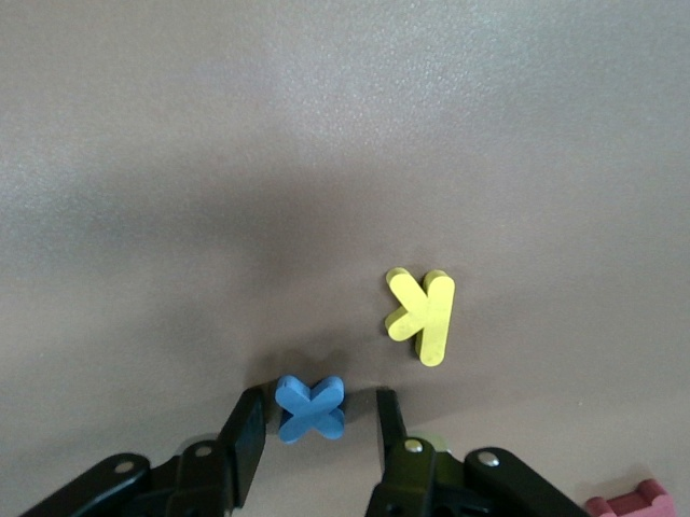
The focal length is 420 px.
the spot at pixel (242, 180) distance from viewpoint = 5 inches.
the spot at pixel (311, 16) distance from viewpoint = 5 inches.
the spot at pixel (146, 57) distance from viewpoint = 5 inches.
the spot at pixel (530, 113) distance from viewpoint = 5 inches.
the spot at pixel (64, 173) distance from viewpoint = 5 inches.
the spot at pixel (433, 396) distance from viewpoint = 6 inches.
